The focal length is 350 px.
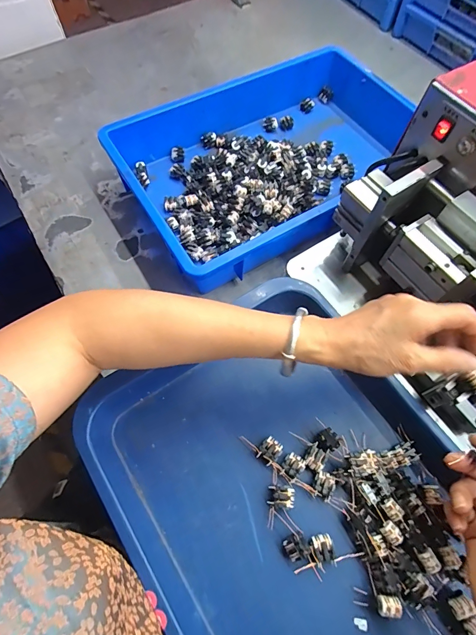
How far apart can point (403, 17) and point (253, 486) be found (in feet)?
2.887

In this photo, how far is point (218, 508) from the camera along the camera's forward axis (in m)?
0.336

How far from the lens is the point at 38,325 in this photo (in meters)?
0.258

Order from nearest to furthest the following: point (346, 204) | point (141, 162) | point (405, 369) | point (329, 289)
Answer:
1. point (405, 369)
2. point (346, 204)
3. point (329, 289)
4. point (141, 162)

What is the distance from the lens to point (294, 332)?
0.281 meters

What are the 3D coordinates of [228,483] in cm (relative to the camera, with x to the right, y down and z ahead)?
(-1.0, 16.2, 34.4)

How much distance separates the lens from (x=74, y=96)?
65.4cm

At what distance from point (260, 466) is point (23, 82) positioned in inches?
31.58

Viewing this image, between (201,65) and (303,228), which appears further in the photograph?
(201,65)

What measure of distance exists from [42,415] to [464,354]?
306mm

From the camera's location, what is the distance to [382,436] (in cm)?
36.6

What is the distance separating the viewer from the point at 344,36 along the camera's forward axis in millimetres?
724

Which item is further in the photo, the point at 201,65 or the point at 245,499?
the point at 201,65

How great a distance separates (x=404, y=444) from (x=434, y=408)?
0.053 m

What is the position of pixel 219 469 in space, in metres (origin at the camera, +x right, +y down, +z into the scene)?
(-0.019, 0.151, 0.349)

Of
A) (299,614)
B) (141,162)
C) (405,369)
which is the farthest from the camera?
(141,162)

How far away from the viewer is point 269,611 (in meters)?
0.300

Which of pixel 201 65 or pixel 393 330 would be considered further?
pixel 201 65

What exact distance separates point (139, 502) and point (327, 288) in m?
0.312

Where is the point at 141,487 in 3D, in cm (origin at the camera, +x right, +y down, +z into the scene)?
(-9.3, 16.5, 34.1)

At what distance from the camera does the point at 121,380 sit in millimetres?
348

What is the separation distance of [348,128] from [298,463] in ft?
1.860

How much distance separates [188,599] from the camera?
0.298 m
